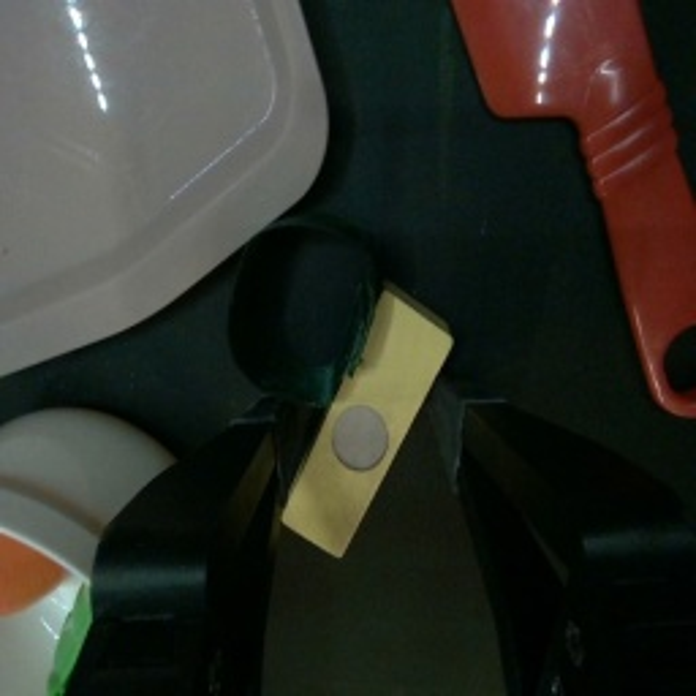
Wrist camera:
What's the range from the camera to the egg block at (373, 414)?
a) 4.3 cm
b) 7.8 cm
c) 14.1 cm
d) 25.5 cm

c)

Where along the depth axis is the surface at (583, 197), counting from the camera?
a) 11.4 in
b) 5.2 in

b)

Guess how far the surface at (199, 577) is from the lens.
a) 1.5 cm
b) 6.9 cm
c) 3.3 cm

b)

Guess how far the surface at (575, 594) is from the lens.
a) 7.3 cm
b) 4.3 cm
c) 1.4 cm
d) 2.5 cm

a)

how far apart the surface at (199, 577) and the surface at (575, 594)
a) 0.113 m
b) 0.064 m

b)

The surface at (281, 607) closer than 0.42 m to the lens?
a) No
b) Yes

b)

